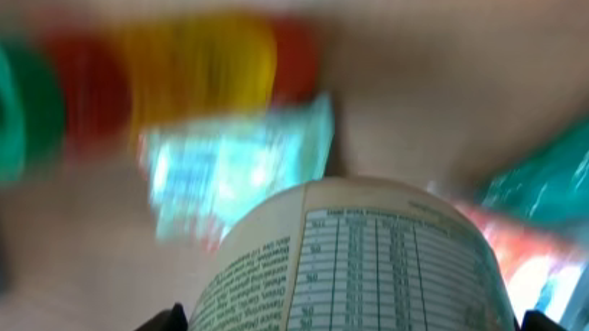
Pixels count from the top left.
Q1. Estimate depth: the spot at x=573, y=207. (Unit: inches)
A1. Its depth is about 7.7 inches.

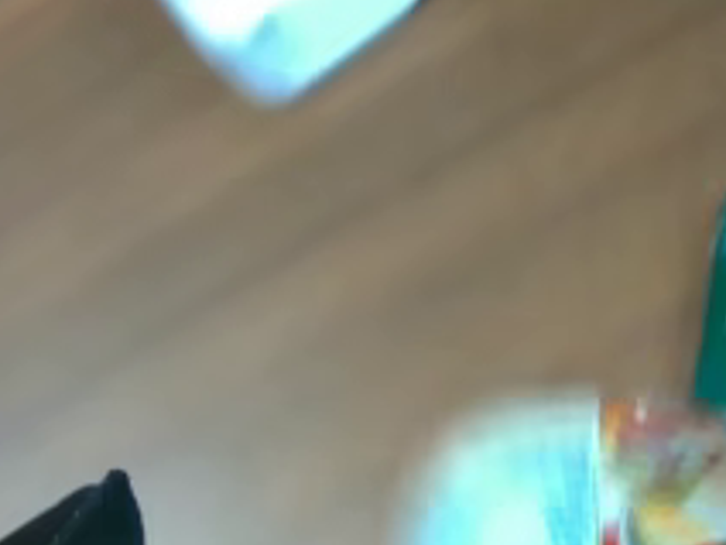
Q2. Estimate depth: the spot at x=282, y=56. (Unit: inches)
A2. Its depth is about 18.7 inches.

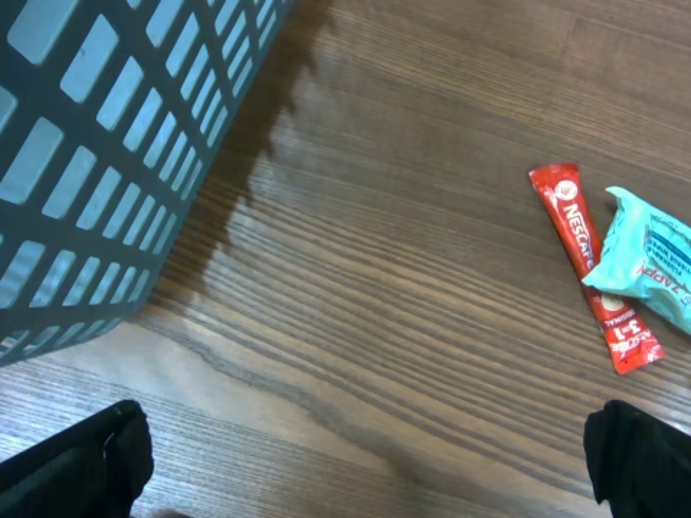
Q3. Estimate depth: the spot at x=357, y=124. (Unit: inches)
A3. Its depth is about 13.4 inches.

